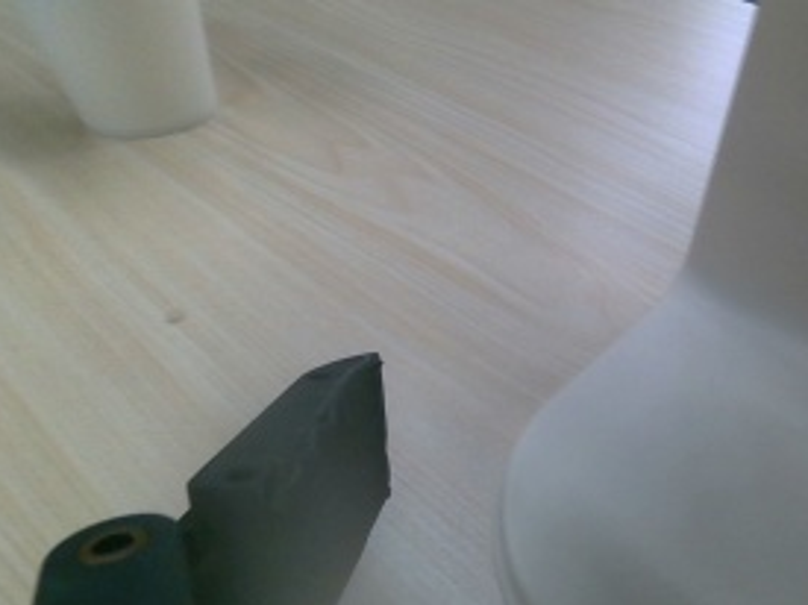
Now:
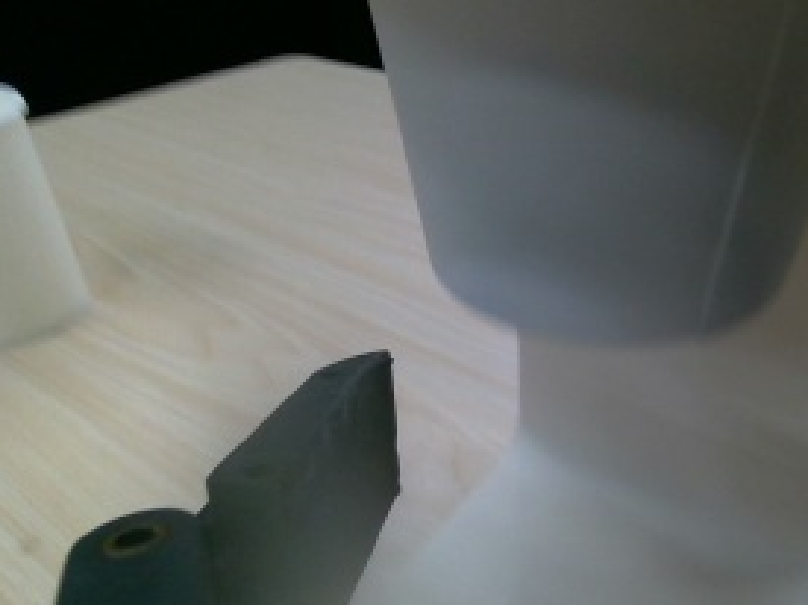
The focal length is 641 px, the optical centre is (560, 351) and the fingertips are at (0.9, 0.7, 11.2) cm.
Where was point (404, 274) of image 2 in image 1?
[540, 122]
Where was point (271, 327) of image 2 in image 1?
[404, 153]
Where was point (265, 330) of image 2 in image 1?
[398, 155]
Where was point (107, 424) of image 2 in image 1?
[245, 220]
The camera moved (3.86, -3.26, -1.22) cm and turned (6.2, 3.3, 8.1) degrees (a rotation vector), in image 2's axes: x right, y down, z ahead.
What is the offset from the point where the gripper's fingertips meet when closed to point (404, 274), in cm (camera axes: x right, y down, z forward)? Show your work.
In image 1: (540, 122)
Lens distortion: small
Without the rotation = (540, 122) rotated by (-6.2, -3.3, -8.1) degrees = (478, 204)
Shift in x = 478 - 404 = 74 px
Pixels from centre = 478 - 560 = -82 px
Depth = (focal length × move right - pixels from centre × move ahead) / shift = (641 × 3.86 - (-82) × (-1.22)) / 74 = (2474.26 - 100.04) / 74 = 2374.22 / 74 = 32.1 cm
Right of the camera = (x - centre x) × depth / focal length = (404 - 560) × 32.1 / 641 = -7.8 cm
Down from the camera = (y - centre y) × depth / focal length = (274 - 351) × 32.1 / 641 = -3.9 cm
From the fingertips = (right, down, depth) - fingertips = (-7.8, -3.9, 32.1) - (0.9, 0.7, 11.2) = (-8.7, -4.6, 20.9) cm
Between the fingers? no
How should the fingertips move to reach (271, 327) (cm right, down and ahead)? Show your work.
In image 1: (404, 153)
Lens distortion: small
Without the rotation = (404, 153) rotated by (-6.2, -3.3, -8.1) degrees = (347, 250)
Shift in y = 250 - 327 = -77 px
Pixels from centre = 250 - 351 = -101 px
Depth = (focal length × move down - pixels from centre × move ahead) / shift = (641 × (-3.26) - (-101) × (-1.22)) / (-77) = (-2089.66 - 123.22) / (-77) = -2212.88 / (-77) = 28.7 cm
Right of the camera = (x - centre x) × depth / focal length = (271 - 560) × 28.7 / 641 = -12.9 cm
Down from the camera = (y - centre y) × depth / focal length = (327 - 351) × 28.7 / 641 = -1.1 cm
From the fingertips = (right, down, depth) - fingertips = (-12.9, -1.1, 28.7) - (0.9, 0.7, 11.2) = (-13.8, -1.8, 17.5) cm
Between the fingers? no
